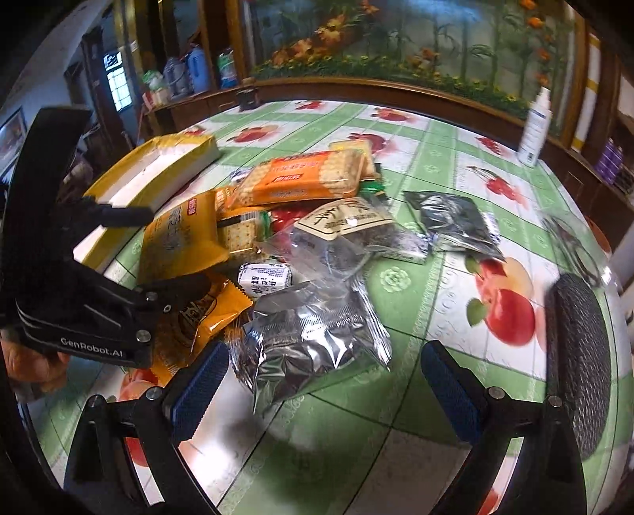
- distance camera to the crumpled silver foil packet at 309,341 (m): 0.121
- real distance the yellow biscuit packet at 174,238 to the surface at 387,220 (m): 0.150
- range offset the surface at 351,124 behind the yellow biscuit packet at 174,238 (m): 0.220
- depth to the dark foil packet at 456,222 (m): 0.171
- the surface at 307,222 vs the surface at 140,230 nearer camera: surface at 307,222
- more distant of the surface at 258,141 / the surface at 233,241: surface at 258,141
